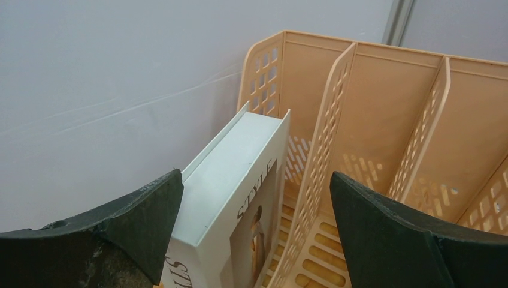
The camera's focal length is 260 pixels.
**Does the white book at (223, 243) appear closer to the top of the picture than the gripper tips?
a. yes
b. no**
b.

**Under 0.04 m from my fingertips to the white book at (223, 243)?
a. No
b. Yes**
a.

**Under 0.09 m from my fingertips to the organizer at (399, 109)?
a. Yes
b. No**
b.

